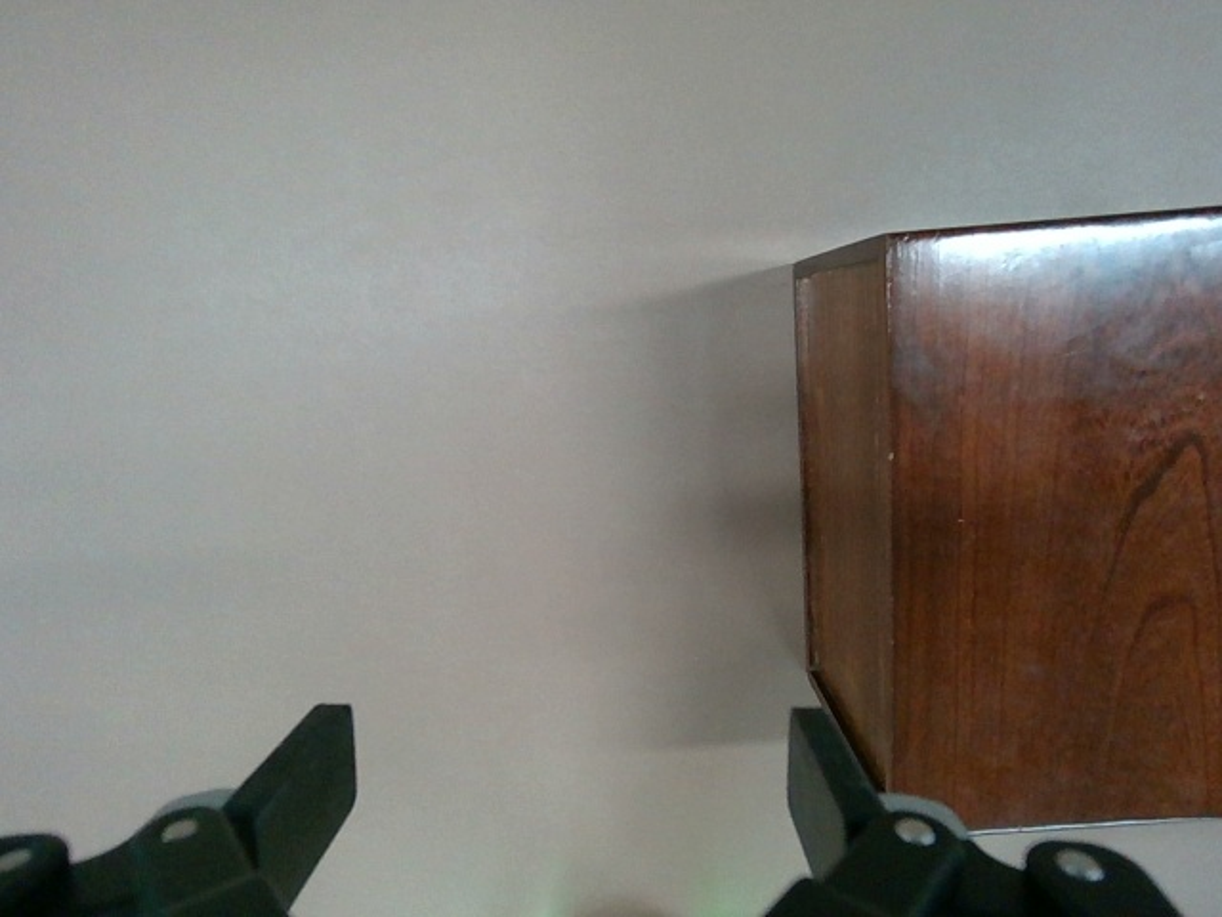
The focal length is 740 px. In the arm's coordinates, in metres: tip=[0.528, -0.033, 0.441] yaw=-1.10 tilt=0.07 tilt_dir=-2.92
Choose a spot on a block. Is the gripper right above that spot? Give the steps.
Block: at (1012, 383)
Going straight down, the gripper lands at: (614, 457)
Gap right in the picture ≈ 0.212 m
Gap up in the picture ≈ 0.066 m
Picture right, in the arm's axes = (cos(yaw), sin(yaw)) = (cos(-1.10), sin(-1.10)) = (0.454, -0.891)
Picture up, in the arm's axes = (-sin(yaw), cos(yaw)) = (0.891, 0.454)
Move = gap right · picture right + gap up · picture up = 0.212 · (0.454, -0.891) + 0.066 · (0.891, 0.454) = (0.155, -0.159) m
New position = tip + move = (0.528, -0.033) + (0.155, -0.159) = (0.683, -0.192) m
Distance to move = √(0.155² + (-0.159)²) = 0.222 m
Lined up (within 0.02 m)? 0.222 ≥ 0.02, so no
